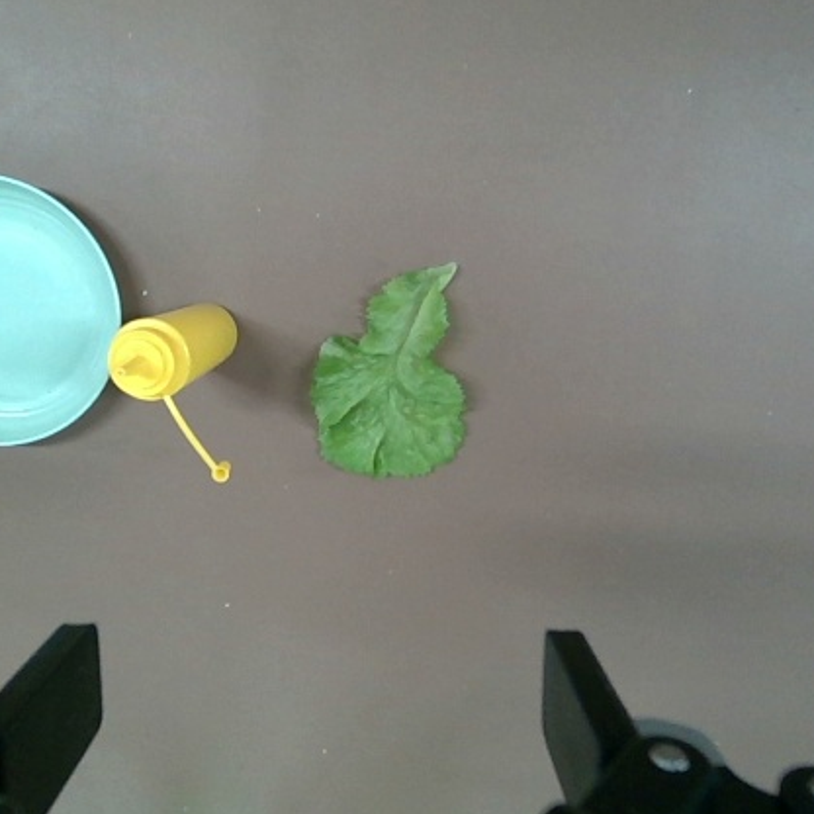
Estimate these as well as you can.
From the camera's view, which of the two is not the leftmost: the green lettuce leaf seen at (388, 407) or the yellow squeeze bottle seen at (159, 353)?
the green lettuce leaf

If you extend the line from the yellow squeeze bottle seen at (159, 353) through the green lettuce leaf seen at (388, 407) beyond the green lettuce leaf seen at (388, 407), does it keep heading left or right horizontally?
right

